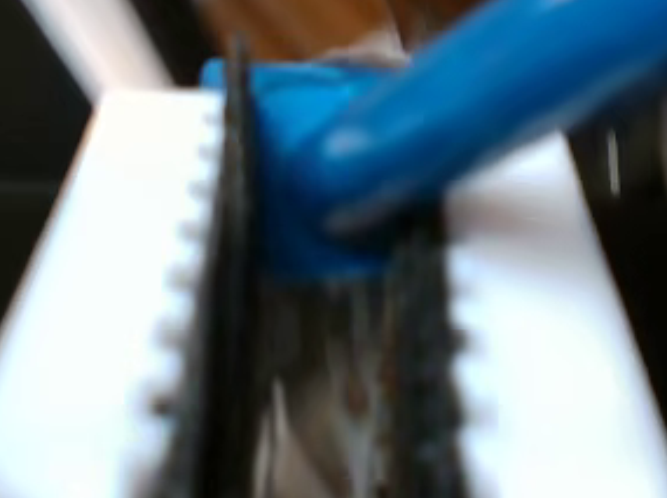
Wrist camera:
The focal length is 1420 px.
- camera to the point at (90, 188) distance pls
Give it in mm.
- 95mm or so.
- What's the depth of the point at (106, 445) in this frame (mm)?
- About 72mm from the camera.
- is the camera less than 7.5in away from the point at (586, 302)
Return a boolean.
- True
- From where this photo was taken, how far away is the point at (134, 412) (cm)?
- Approximately 7.5cm.
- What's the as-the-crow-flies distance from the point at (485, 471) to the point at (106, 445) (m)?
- Around 0.019m, point to point.
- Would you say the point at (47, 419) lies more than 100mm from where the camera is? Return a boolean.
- False
